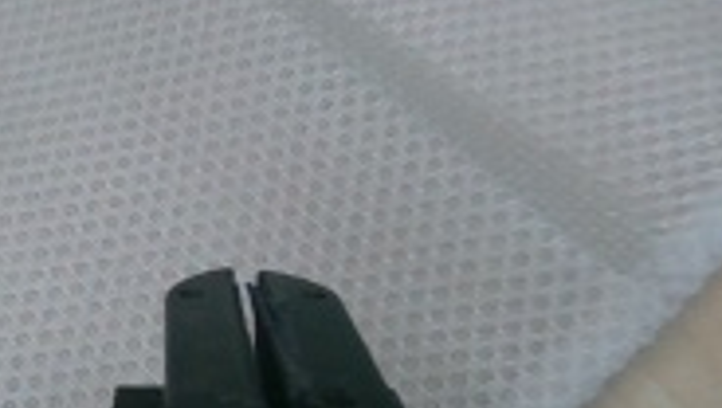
The z-distance from the camera to point [1, 331] is 0.151 meters.
Seen from the camera, point [598, 355] lies at a depth of 0.161 meters.
From the lens, point [500, 194] is about 0.171 meters away.
The range from the camera to point [327, 182] is 0.169 meters.
The camera sees point [578, 233] at a depth of 0.169 meters.
The distance between the lens and point [292, 100] is 0.175 meters.
Looking through the camera, point [92, 68] is about 0.174 meters away.
